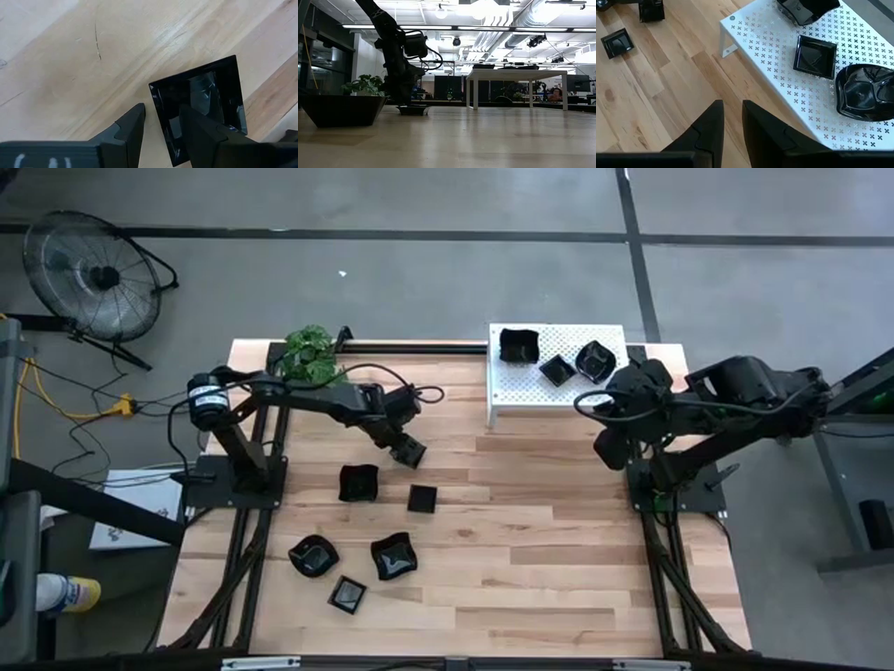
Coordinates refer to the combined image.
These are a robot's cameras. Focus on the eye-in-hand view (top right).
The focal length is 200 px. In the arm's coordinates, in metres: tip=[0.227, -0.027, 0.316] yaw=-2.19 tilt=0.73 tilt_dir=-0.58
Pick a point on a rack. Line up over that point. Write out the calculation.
Rack: at (774, 54)
Where the gripper would land: (727, 138)
Offset right in the picture ≈ 0.080 m
Offset up in the picture ≈ 0.128 m
Picture right, in the arm's axes = (cos(yaw), sin(yaw)) = (cos(-2.19), sin(-2.19)) = (-0.580, -0.814)
Picture up, in the arm's axes = (-sin(yaw), cos(yaw)) = (0.814, -0.580)
Move = offset right × picture right + offset up × picture up = 0.080 × (-0.580, -0.814) + 0.128 × (0.814, -0.580) = (0.058, -0.139) m
New position = tip + move = (0.227, -0.027) + (0.058, -0.139) = (0.285, -0.166) m
Distance to move = √(0.058² + (-0.139)²) = 0.151 m
Lined up before the move (within 0.02 m)? 0.151 ≥ 0.02, so no
